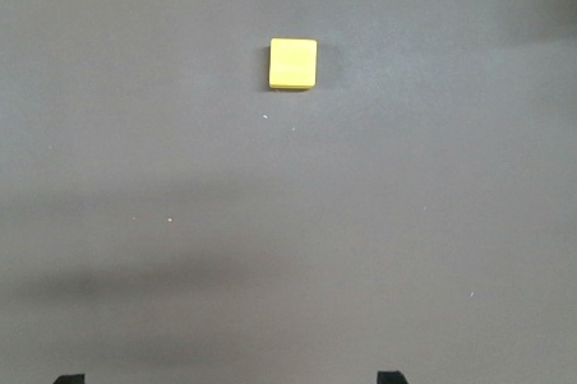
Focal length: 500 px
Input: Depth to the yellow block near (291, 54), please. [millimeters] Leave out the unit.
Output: 534
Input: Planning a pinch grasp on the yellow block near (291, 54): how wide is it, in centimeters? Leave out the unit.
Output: 4.8
